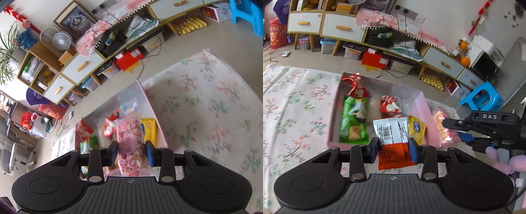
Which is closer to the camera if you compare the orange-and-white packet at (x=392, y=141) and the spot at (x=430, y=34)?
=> The orange-and-white packet at (x=392, y=141)
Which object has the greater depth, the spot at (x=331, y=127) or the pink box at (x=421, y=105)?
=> The pink box at (x=421, y=105)
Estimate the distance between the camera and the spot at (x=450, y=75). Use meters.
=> Around 1.130 metres
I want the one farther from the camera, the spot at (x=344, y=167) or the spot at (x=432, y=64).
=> The spot at (x=432, y=64)
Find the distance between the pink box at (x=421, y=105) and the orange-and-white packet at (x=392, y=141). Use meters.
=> Around 0.250 metres
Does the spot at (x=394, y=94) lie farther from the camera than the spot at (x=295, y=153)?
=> Yes
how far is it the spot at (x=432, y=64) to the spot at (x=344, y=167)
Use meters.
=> Around 1.084 metres
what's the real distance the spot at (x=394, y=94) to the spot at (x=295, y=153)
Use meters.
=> Around 0.299 metres
